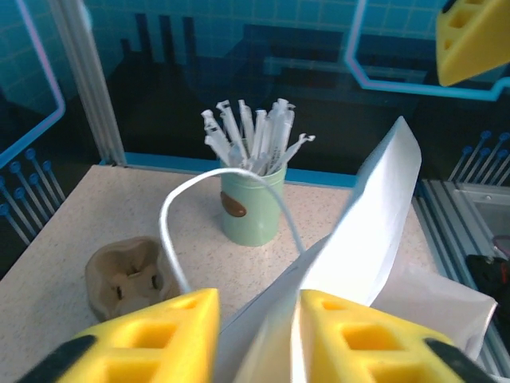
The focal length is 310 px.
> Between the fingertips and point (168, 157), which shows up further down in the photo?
the fingertips
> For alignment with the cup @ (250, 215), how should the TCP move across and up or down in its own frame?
left by 0.6 inches, down by 7.4 inches
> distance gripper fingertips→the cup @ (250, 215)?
15.9 inches
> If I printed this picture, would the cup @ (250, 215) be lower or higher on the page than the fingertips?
higher
